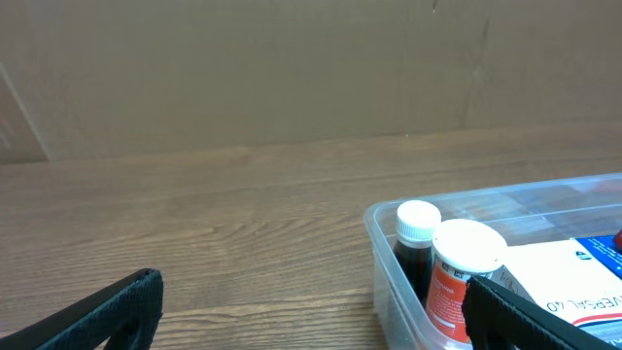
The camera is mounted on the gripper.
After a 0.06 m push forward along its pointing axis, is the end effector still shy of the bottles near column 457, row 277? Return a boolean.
False
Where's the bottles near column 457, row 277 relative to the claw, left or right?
Easy: right.
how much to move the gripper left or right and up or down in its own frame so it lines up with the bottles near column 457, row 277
It's 0.070 m right and 0.038 m down.
